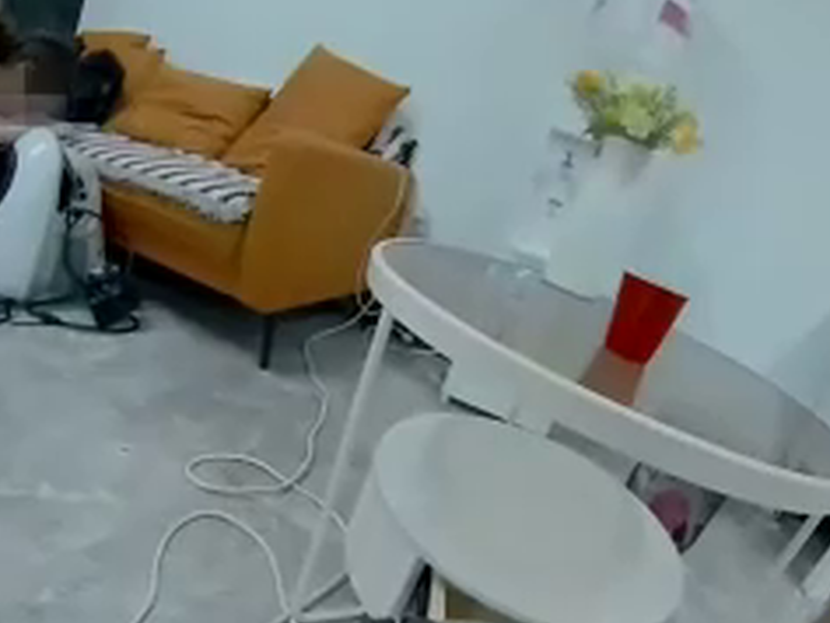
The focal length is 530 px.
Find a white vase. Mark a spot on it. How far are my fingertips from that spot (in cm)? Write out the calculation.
Where the fingertips would meet: at (426, 596), depth ~ 11.0 cm
White vase: at (597, 236), depth ~ 73.8 cm
Ahead = object depth - fingertip depth = 73.8 - 11.0 = 62.8 cm
Right of the fingertips ~ 29.5 cm
Down from the fingertips ~ -22.6 cm
Total distance = sqrt(ahead**2 + right**2 + down**2) = sqrt(62.8**2 + 29.5**2 + (-22.6)**2) = 73.0 cm
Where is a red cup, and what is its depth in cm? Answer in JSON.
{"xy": [649, 309], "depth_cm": 44.7}
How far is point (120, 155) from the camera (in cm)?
123.1
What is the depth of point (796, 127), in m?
1.152
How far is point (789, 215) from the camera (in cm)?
121.6
